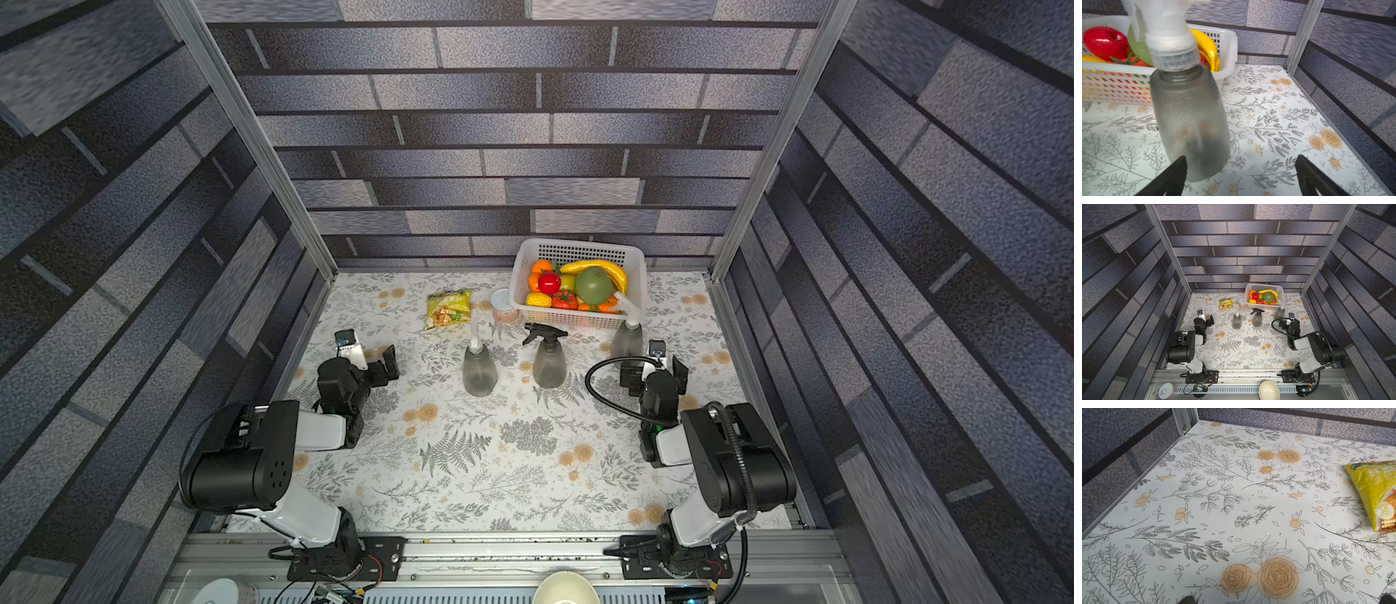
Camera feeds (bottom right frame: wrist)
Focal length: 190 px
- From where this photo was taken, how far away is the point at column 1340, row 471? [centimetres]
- The camera is 28 cm from the point at column 1340, row 471.
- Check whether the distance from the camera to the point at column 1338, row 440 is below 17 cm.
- no
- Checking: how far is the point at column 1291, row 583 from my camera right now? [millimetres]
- The depth is 178 mm.
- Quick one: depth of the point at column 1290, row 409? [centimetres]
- I'd estimate 38 cm.
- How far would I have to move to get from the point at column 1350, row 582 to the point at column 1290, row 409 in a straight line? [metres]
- My estimate is 0.34 m.
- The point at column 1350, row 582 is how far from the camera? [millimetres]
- 169 mm from the camera.
